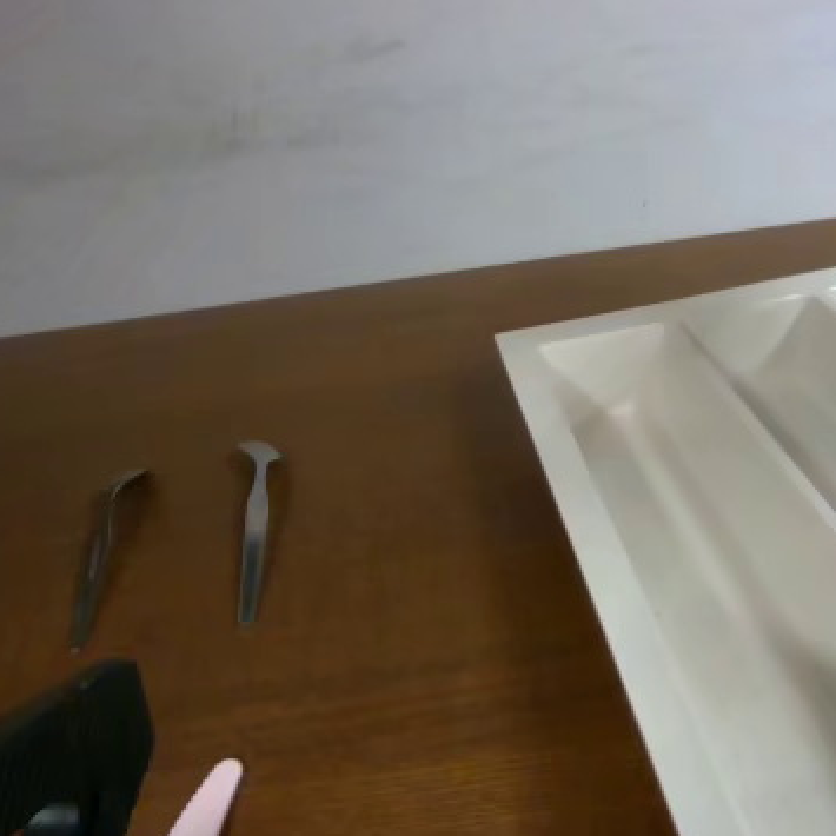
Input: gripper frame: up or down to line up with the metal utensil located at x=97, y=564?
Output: down
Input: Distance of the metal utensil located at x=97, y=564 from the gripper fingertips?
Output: 0.344 m
